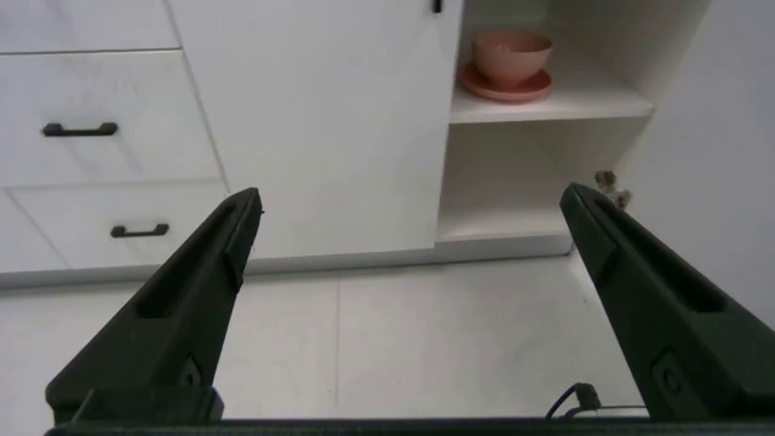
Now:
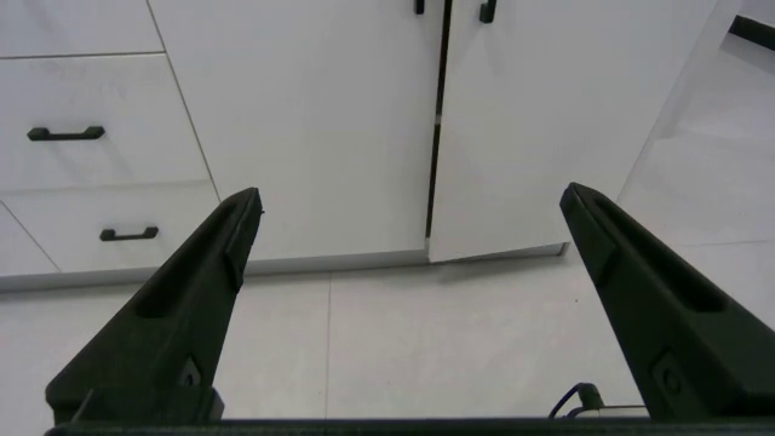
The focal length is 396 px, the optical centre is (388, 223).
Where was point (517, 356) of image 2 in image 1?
[526, 357]
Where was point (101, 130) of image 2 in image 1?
[114, 126]
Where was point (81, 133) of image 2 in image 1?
[95, 130]
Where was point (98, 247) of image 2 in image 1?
[108, 244]
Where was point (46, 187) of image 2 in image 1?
[58, 183]
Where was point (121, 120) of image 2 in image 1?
[134, 116]
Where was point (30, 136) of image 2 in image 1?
[45, 131]
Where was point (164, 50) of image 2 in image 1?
[180, 46]
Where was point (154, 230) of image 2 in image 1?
[164, 227]
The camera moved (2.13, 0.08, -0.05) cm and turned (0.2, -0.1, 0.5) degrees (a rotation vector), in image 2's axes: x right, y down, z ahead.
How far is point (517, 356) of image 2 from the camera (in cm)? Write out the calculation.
Same point in image 1: (526, 357)
Lens distortion: small
Without the rotation = (526, 357) rotated by (-0.2, 0.1, -0.5) degrees = (528, 357)
Shift in x = 528 - 517 = 11 px
Pixels from centre = 528 - 388 = 140 px
Depth = (focal length · move right - pixels from centre · move ahead) / shift = (396 · 2.13 - 140 · (-0.05)) / 11 = (843.48 - (-7)) / 11 = 850.48 / 11 = 77.3 cm
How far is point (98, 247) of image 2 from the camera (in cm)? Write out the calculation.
Same point in image 1: (108, 244)
Lens distortion: small
Without the rotation = (108, 244) rotated by (-0.2, 0.1, -0.5) degrees = (109, 248)
Shift in x = 109 - 98 = 11 px
Pixels from centre = 109 - 388 = -279 px
Depth = (focal length · move right - pixels from centre · move ahead) / shift = (396 · 2.13 - (-279) · (-0.05)) / 11 = (843.48 - 13.95) / 11 = 829.53 / 11 = 75.4 cm
